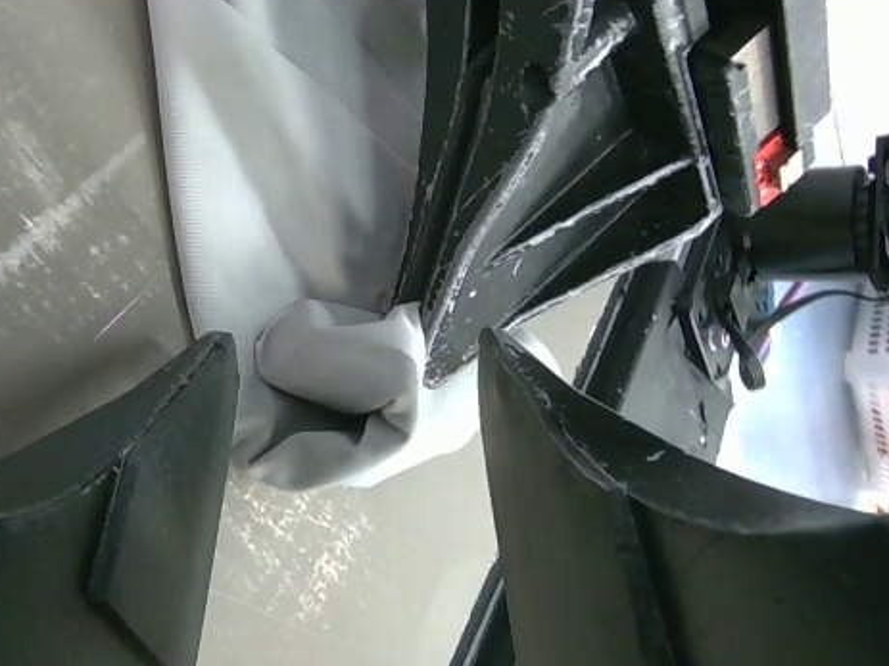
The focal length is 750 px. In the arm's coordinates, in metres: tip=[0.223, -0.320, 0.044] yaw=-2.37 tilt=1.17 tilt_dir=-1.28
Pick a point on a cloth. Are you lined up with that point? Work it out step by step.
Cloth: pixel (287, 2)
Spot straight below the gripper: (262, 345)
Error right in the image ≈ 0.005 m
Error up in the image ≈ 0.081 m
Image right, in the arm's axes = (cos(yaw), sin(yaw)) = (cos(-2.37), sin(-2.37)) = (-0.717, -0.697)
Image up, in the arm's axes = (-sin(yaw), cos(yaw)) = (0.697, -0.717)
Move = error right × image right + error up × image up = 0.005 × (-0.717, -0.697) + 0.081 × (0.697, -0.717) = (0.053, -0.062) m
New position = tip + move = (0.223, -0.320) + (0.053, -0.062) = (0.276, -0.382) m
Length of the move = √(0.053² + (-0.062)²) = 0.082 m
Lined up (within 0.02 m)? 0.082 ≥ 0.02, so no
